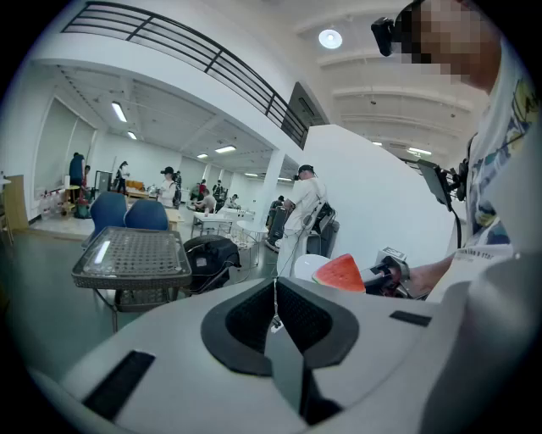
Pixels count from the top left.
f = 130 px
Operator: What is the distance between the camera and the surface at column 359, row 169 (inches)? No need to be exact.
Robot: Approx. 103 inches
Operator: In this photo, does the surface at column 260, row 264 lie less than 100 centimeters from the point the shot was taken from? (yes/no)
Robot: No
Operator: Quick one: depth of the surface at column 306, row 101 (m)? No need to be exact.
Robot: Approx. 4.31 meters
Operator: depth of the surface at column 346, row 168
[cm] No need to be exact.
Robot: Approx. 278 centimeters
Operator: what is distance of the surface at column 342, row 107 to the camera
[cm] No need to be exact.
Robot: Approx. 408 centimeters
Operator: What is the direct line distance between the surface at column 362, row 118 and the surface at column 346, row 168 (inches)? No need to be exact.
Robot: Approx. 165 inches
